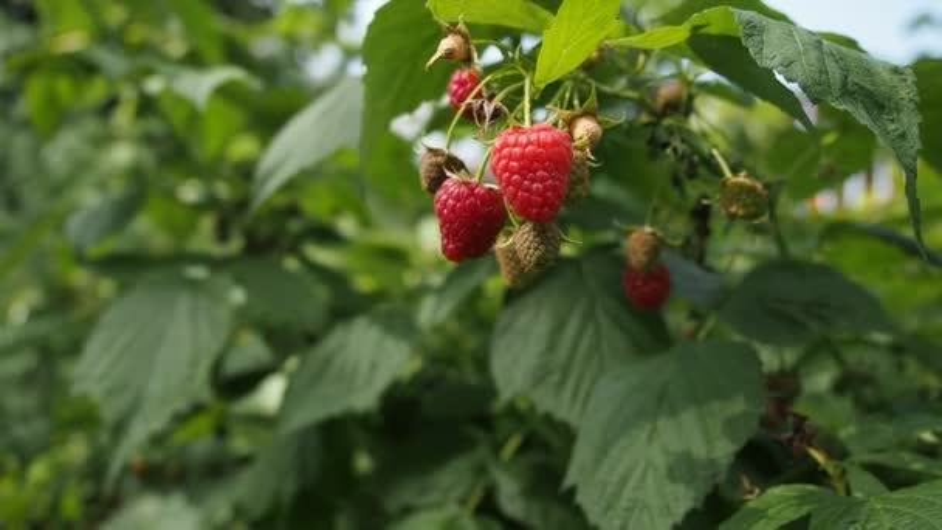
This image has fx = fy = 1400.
How much jaw opening does the ripe red raspberry at (x=533, y=169) require?
Answer:
1.7 centimeters
